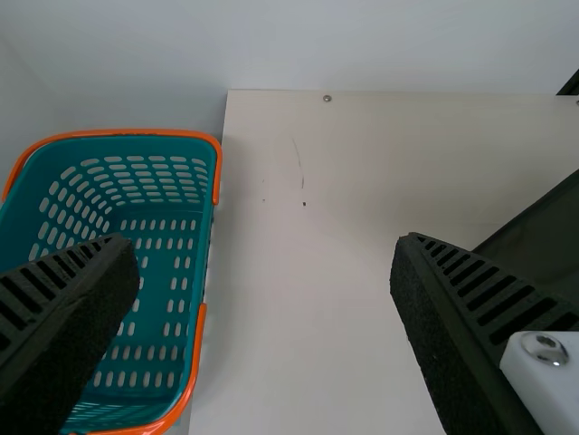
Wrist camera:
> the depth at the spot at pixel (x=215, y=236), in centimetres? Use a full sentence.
Measured from the camera, the spot at pixel (x=215, y=236) is 47.6cm away.
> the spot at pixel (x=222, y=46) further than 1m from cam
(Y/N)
N
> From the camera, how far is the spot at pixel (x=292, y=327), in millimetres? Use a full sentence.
Along the camera's viewing axis, the spot at pixel (x=292, y=327) is 422mm out.
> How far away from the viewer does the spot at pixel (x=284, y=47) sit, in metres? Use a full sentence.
The spot at pixel (x=284, y=47) lies at roughly 0.529m from the camera.
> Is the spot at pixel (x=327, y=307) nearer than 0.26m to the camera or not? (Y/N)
N
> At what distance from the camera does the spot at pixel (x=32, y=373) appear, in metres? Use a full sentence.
Measured from the camera, the spot at pixel (x=32, y=373) is 0.065m away.
